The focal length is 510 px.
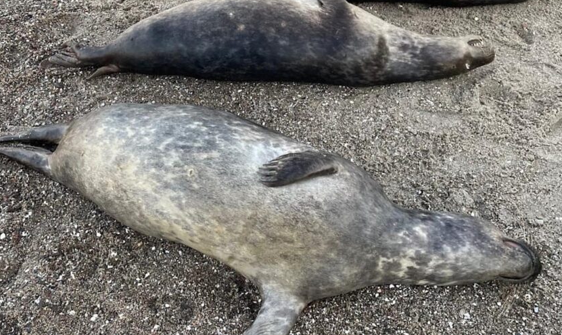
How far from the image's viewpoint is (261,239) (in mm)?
2832

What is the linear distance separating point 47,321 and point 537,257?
299 centimetres

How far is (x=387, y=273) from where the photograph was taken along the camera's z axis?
2992 mm

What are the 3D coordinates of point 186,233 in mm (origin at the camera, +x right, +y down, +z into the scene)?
(-538, 380, 2928)

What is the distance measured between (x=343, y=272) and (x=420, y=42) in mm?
2019

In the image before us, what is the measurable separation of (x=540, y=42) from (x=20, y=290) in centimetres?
419

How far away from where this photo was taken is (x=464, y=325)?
3047mm

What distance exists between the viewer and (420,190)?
11.5ft

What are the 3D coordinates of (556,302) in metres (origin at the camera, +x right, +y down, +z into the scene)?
(1.66, 0.81, 3.07)

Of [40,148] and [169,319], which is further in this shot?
[40,148]

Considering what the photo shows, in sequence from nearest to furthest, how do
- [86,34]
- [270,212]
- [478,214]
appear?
[270,212], [478,214], [86,34]

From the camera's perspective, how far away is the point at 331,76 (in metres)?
3.90

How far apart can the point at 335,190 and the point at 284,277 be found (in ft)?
1.90

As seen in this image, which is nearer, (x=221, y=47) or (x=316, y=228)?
(x=316, y=228)

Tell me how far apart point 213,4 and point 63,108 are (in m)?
1.41

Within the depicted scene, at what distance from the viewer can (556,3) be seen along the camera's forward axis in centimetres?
432

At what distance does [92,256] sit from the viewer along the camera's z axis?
333 cm

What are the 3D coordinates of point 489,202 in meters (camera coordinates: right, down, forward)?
(1.40, 0.24, 3.43)

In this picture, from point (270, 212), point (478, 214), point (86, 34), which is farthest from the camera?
point (86, 34)

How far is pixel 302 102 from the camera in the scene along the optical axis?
3.91 m

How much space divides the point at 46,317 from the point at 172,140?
1338 mm

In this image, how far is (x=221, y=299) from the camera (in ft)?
10.4

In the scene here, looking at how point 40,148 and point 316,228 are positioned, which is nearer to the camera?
point 316,228
